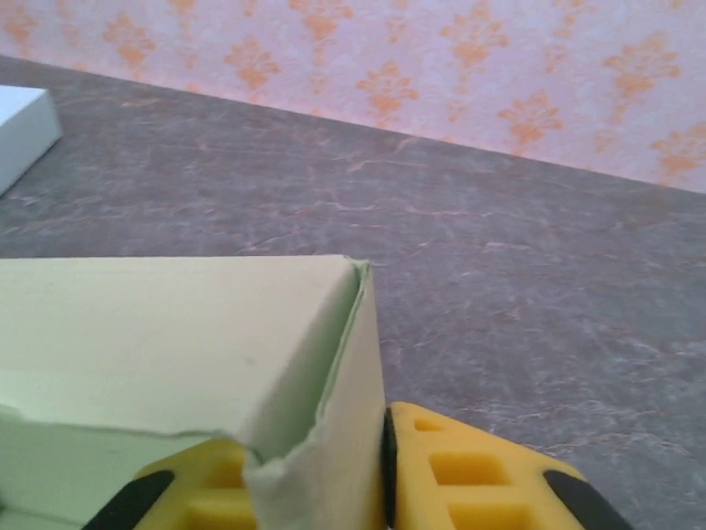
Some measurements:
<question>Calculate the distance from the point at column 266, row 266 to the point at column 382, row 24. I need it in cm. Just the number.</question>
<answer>35.7</answer>
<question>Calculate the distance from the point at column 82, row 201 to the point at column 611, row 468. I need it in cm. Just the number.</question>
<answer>37.2</answer>
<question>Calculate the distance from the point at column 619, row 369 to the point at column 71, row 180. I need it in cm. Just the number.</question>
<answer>40.5</answer>
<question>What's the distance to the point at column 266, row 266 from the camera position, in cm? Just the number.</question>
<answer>11.1</answer>
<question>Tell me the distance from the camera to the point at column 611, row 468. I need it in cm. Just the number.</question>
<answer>20.8</answer>
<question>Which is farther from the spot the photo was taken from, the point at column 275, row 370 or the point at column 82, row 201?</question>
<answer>point at column 82, row 201</answer>
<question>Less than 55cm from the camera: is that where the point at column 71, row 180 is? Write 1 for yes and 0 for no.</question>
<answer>1</answer>
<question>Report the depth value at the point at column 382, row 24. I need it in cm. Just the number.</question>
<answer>39.1</answer>
